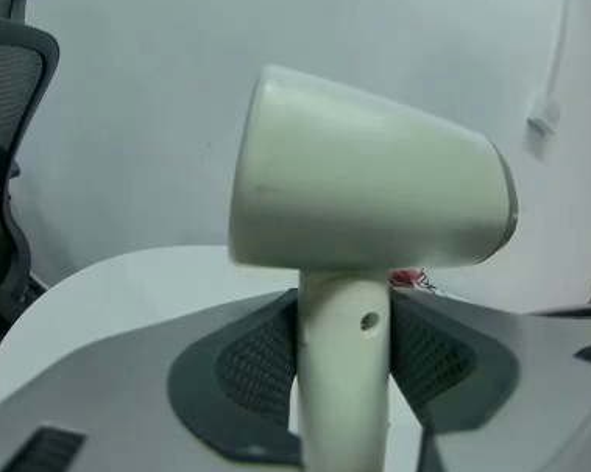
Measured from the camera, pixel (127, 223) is 56 centimetres away.
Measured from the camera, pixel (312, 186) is 6 centimetres away.
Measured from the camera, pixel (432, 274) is 57 centimetres away.
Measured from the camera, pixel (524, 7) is 24 centimetres away.
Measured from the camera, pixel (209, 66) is 41 centimetres away.
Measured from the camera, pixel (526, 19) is 26 centimetres away.
